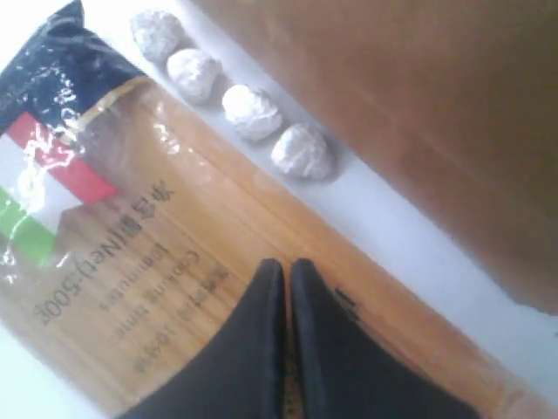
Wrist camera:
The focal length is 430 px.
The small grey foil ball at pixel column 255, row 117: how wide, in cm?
2 centimeters
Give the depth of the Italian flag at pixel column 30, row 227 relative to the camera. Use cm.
12 centimeters
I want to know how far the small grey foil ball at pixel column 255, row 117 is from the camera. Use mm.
140 millimeters
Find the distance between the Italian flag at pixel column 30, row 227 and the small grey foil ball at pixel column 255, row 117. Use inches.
3 inches
